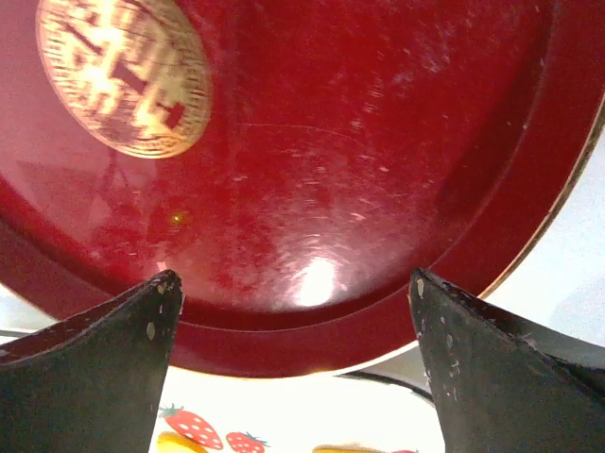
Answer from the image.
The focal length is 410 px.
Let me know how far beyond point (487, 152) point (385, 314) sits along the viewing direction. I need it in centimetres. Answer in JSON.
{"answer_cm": 4.4}

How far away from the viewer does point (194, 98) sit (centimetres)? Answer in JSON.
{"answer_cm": 15.3}

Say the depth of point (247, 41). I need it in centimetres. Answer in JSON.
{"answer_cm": 13.5}

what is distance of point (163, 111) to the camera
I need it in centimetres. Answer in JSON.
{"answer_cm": 16.0}

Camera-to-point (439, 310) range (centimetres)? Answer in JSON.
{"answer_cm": 11.7}

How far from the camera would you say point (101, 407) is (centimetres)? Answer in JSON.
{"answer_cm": 8.7}

